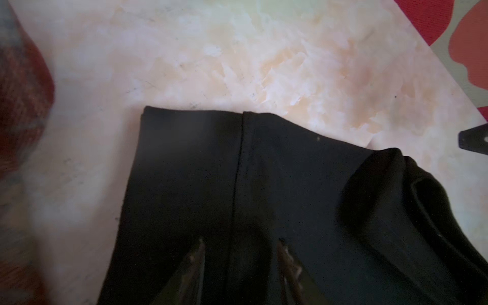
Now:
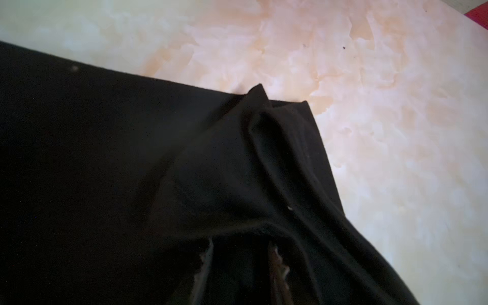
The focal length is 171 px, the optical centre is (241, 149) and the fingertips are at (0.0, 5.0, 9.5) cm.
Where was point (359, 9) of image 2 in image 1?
[409, 74]
